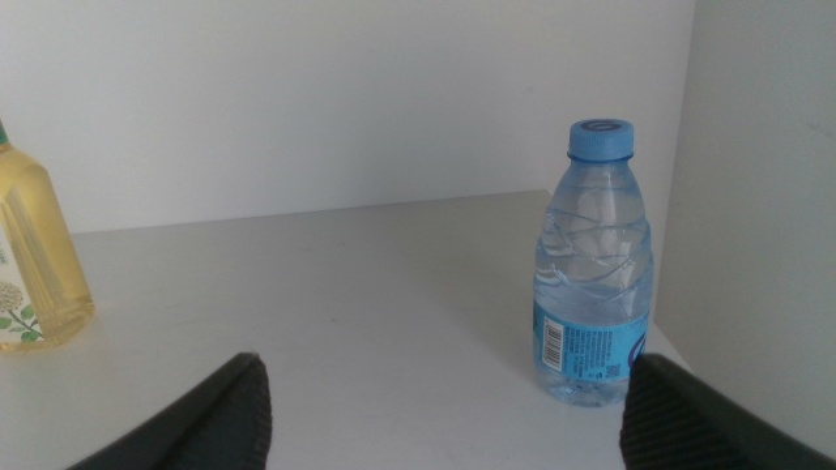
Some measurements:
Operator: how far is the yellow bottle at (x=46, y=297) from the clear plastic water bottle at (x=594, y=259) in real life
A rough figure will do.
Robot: About 38 centimeters.
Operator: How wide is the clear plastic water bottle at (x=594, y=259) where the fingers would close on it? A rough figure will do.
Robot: About 6 centimeters.
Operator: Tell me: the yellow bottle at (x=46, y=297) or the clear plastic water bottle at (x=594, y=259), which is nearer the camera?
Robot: The clear plastic water bottle.
